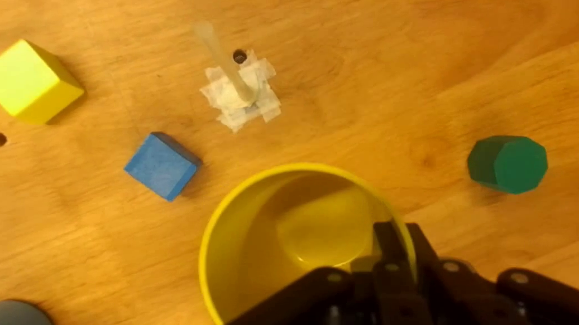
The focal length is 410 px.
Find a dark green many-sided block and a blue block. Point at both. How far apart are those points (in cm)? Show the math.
Dark green many-sided block: pixel (506, 158), depth ~ 27.1 cm
Blue block: pixel (164, 166), depth ~ 24.8 cm
Difference in the image plane ~ 21.8 cm
Depth difference = 27.1 - 24.8 = 2.3 cm
Straight-line distance = sqrt(difference in the image plane**2 + depth difference**2) = sqrt(21.8**2 + 2.3**2) = 21.9 cm
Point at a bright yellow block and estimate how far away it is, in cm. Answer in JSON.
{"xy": [27, 79], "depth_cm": 22.7}
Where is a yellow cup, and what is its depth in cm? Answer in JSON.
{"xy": [290, 222], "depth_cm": 21.4}
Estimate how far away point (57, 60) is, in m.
0.250
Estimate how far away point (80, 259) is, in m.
0.278
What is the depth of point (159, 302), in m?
0.293
